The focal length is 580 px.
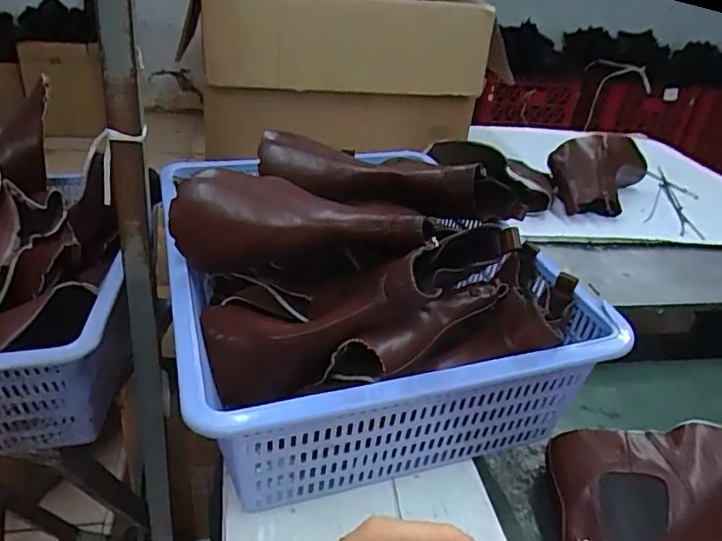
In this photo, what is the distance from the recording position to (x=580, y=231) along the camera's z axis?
102.1cm

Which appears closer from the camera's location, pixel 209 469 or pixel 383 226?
pixel 383 226

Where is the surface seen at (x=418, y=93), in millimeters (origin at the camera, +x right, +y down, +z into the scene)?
(101, -310, 1009)

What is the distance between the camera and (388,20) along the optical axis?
0.78 m

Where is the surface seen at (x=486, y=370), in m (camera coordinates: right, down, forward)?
(0.096, 0.077, 0.440)

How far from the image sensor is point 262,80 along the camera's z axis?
1.14m

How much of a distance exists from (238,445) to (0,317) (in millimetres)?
332

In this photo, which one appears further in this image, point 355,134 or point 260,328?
point 355,134

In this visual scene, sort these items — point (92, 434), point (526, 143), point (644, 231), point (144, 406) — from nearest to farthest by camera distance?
1. point (92, 434)
2. point (144, 406)
3. point (644, 231)
4. point (526, 143)

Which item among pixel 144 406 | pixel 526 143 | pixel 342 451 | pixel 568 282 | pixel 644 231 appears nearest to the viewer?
pixel 342 451

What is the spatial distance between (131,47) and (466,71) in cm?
64.8

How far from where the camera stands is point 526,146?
141.7 centimetres

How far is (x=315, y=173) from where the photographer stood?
0.61m

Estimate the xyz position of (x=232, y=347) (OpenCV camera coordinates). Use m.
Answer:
(-0.113, 0.068, 0.504)

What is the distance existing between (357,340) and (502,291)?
0.15 metres

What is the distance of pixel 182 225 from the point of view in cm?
53.7

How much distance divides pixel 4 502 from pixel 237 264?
749 millimetres

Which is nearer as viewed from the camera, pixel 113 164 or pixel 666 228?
pixel 113 164

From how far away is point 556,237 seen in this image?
99.4cm

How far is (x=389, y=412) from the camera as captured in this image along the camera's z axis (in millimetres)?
444

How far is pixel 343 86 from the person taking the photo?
3.199 feet

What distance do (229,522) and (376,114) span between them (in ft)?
2.58

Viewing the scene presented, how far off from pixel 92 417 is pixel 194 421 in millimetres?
267
